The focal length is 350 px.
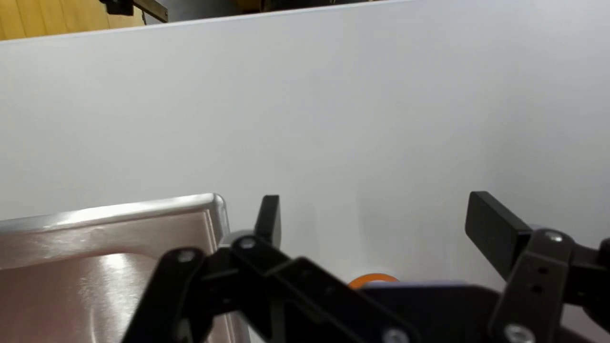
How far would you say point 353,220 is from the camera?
0.232m

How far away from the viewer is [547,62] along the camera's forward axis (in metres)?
0.216

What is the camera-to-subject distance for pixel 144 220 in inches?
8.66

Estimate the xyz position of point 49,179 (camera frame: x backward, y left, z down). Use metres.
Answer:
(-0.214, 0.158, 0.005)

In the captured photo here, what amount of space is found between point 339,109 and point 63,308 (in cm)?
22.4

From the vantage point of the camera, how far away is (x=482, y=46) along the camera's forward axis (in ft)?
0.693

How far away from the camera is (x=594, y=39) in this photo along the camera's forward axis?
0.705 feet

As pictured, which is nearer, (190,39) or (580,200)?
(190,39)

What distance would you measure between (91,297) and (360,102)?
0.715ft

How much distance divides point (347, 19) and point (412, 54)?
0.044 meters

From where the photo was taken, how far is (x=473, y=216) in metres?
0.156

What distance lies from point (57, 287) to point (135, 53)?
161mm

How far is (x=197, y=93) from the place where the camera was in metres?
0.207

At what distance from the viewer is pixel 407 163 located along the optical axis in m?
0.225

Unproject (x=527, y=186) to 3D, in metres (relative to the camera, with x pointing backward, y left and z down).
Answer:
(-0.234, -0.147, 0.009)
